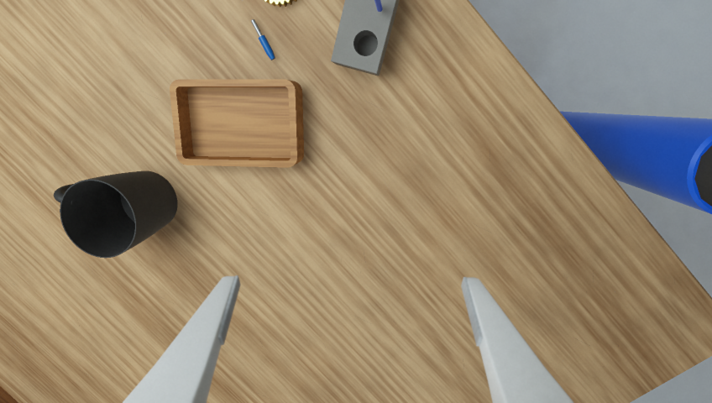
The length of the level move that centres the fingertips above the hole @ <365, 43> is 11.3 centimeters.
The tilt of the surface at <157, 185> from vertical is 5 deg.
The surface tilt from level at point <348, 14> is 0 deg.
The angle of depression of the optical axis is 75 deg.
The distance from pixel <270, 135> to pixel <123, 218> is 20.2 centimeters.
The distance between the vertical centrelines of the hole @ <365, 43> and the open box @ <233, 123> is 15.1 centimeters.
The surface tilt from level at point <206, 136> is 0 deg.
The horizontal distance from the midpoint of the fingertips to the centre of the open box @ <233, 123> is 15.7 centimeters.
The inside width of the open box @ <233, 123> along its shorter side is 7.2 centimeters.
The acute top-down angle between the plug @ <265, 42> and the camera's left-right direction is 62 deg.
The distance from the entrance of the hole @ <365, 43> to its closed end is 2.9 centimeters.
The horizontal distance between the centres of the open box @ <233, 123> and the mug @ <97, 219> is 14.9 centimeters.
